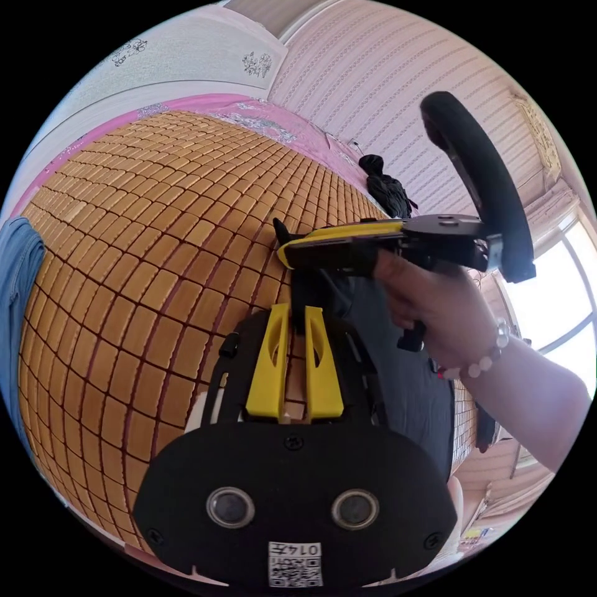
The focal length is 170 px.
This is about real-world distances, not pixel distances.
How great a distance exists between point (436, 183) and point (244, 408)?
213.5 cm

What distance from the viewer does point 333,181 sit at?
431mm

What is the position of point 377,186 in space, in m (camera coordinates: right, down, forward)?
(0.322, -0.501, 0.599)

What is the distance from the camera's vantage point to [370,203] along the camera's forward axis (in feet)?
1.728

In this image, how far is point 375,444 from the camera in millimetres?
43

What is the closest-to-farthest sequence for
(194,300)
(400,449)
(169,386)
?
(400,449) → (169,386) → (194,300)

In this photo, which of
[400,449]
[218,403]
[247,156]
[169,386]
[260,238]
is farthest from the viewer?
[247,156]

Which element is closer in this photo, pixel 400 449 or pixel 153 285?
pixel 400 449

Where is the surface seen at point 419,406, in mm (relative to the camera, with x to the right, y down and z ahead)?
(217, 187, 246)

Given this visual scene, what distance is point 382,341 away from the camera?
0.824 feet

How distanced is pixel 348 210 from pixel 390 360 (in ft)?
1.150

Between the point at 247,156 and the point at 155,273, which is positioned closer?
the point at 155,273

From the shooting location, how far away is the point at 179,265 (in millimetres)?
147

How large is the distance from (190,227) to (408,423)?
418 mm

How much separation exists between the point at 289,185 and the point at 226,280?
25.6 cm

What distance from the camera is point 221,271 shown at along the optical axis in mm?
168

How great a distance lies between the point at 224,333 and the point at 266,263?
9.6 cm

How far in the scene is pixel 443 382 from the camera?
335mm

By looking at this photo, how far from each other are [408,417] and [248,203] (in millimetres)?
422

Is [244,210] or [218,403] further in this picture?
[244,210]

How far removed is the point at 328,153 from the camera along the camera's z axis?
1.955ft

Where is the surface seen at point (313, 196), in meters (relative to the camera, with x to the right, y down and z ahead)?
(0.025, -0.228, 0.328)

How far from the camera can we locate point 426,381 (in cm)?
28.7
